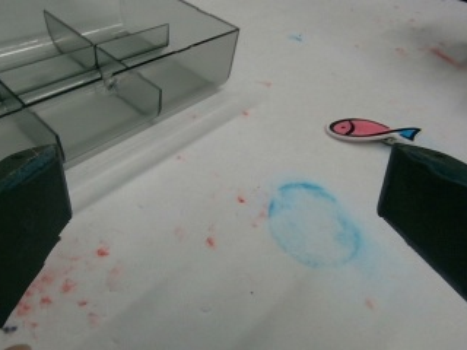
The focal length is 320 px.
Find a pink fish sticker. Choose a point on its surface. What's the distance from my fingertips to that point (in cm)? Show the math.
Where the fingertips would meet: at (222, 161), depth ~ 10.8 cm
Pink fish sticker: at (350, 129), depth ~ 20.4 cm
Forward = object depth - fingertip depth = 20.4 - 10.8 = 9.6 cm
Right of the fingertips ~ 8.7 cm
Down from the fingertips ~ -2.5 cm
Total distance = sqrt(forward**2 + right**2 + down**2) = sqrt(9.6**2 + 8.7**2 + (-2.5)**2) = 13.2 cm
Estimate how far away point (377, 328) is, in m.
0.125
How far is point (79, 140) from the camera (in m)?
0.153
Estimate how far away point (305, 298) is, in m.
0.129
